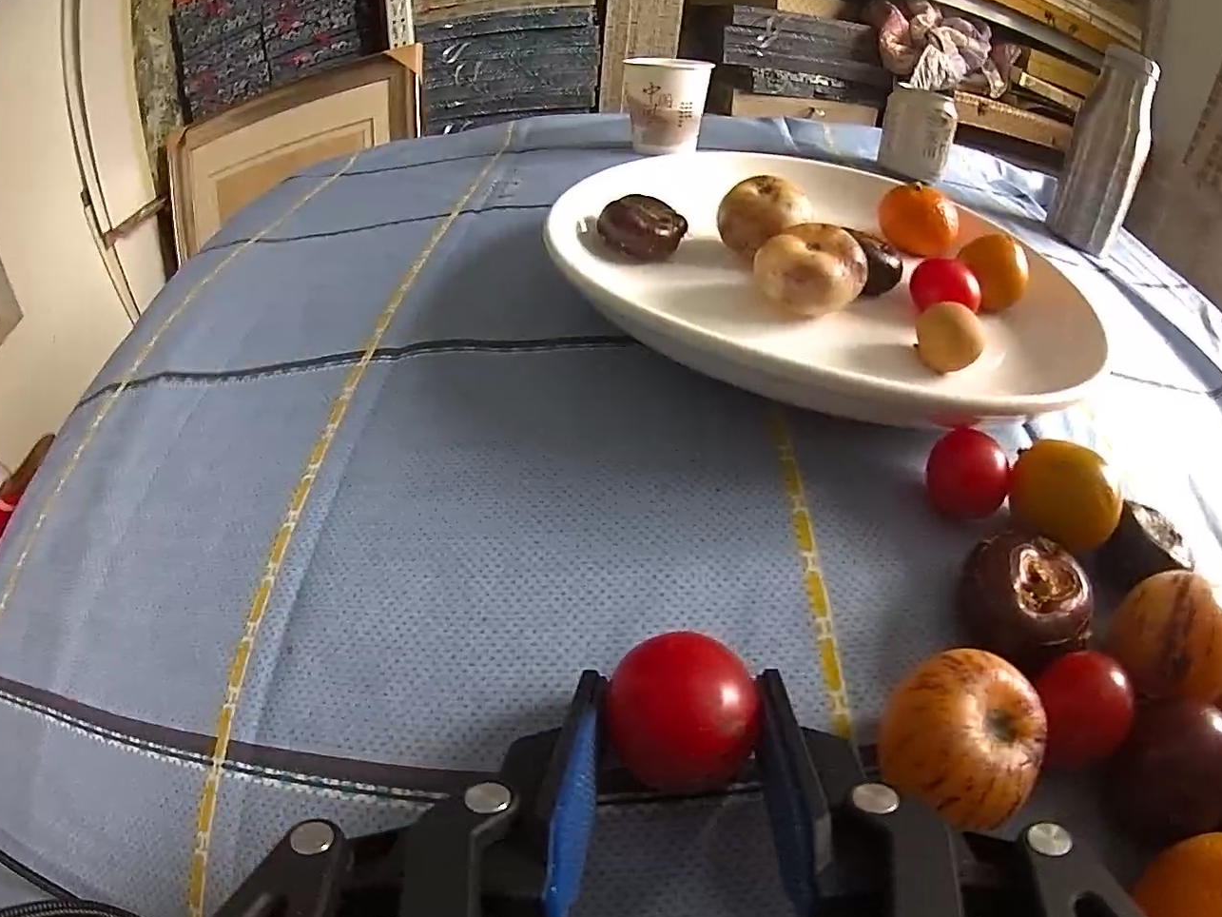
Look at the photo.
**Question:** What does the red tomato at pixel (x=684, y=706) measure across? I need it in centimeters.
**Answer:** 2.8 centimeters

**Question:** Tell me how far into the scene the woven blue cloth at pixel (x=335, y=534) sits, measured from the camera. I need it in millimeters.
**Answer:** 154 millimeters

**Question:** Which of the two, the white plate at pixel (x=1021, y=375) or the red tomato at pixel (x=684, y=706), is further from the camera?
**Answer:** the white plate

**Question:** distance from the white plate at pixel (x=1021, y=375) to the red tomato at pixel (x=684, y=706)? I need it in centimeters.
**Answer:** 20.5 centimeters

